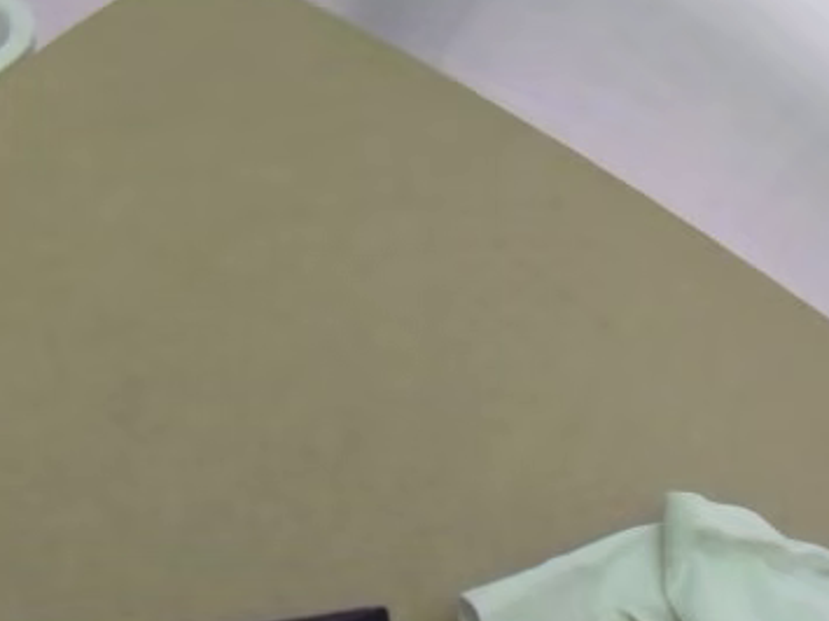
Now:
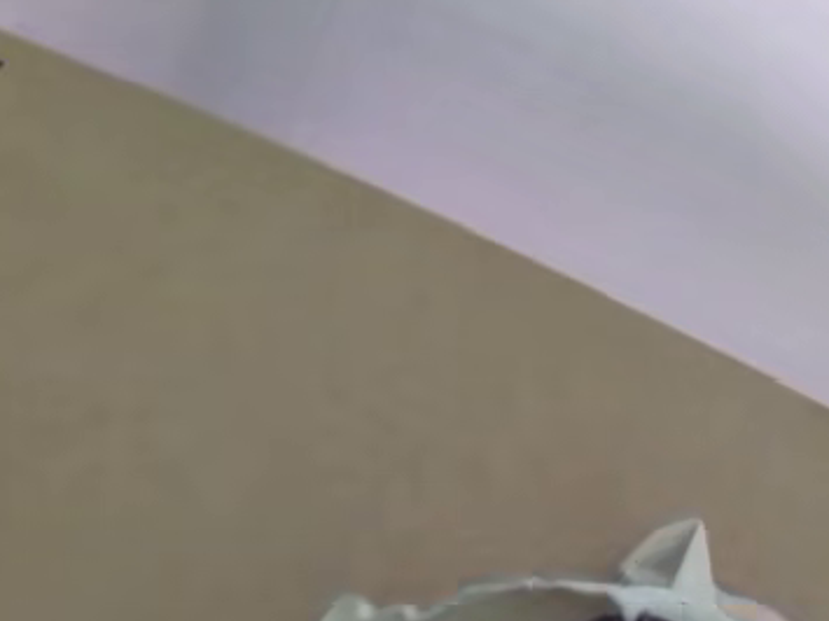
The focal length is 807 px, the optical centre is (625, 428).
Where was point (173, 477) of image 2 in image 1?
[369, 265]
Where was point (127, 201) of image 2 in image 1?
[330, 80]
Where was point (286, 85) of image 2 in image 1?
[451, 32]
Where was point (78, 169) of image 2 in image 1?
[289, 50]
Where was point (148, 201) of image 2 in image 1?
[348, 84]
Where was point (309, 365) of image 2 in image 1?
[478, 218]
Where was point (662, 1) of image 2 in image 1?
out of view
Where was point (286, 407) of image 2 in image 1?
[460, 241]
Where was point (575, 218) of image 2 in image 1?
[679, 170]
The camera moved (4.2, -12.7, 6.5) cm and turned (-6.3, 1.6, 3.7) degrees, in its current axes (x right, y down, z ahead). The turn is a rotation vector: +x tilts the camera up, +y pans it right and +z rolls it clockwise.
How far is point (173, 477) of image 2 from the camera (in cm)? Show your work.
Match in image 1: (369, 265)
Lens distortion: too large to triangulate
Depth by eye ≈ 28.4 cm
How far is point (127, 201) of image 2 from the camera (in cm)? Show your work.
Match in image 1: (330, 80)
Lens distortion: too large to triangulate
Depth by eye ≈ 32.4 cm
